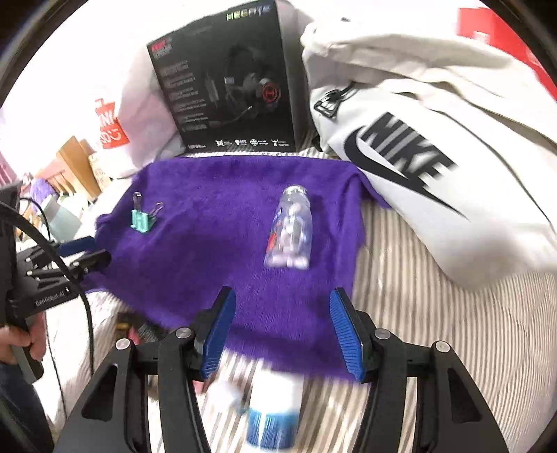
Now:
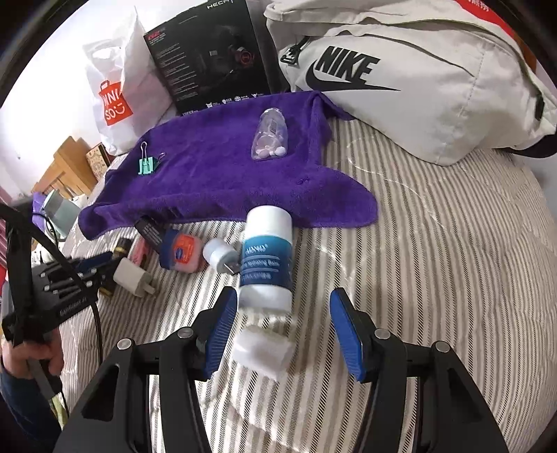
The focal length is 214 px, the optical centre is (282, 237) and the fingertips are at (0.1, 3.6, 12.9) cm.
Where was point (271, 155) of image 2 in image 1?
[289, 265]
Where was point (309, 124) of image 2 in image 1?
[341, 225]
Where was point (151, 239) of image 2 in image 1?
[147, 340]
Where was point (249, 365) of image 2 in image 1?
out of view
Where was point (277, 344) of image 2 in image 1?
out of view
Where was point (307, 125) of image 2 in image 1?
[338, 225]
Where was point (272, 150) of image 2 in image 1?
[291, 259]
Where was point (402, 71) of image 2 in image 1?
[480, 193]
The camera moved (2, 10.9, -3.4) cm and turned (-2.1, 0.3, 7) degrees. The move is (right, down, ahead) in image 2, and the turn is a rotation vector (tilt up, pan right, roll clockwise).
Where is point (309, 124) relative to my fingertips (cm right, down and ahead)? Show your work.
Match in image 1: (341, 225)
Lens distortion: too large to triangulate
Depth by eye ≈ 23.6 cm
Right of the camera ≈ 3.2 cm
Down from the camera ≈ -13.8 cm
From the fingertips = (right, down, depth) - fingertips = (3.2, -13.8, 23.6) - (0.1, 3.6, 12.9) = (3.1, -17.4, 10.7) cm
Is that point where the fingertips would close? no
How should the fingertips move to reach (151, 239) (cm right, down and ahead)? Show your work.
Match in image 1: (147, 340)
Lens distortion: too large to triangulate
Depth by eye ≈ 18.9 cm
Right of the camera ≈ -13.3 cm
Down from the camera ≈ 0.2 cm
From the fingertips = (right, down, depth) - fingertips = (-13.3, 0.2, 18.9) - (0.1, 3.6, 12.9) = (-13.4, -3.4, 6.0) cm
Is that point where the fingertips would close? no
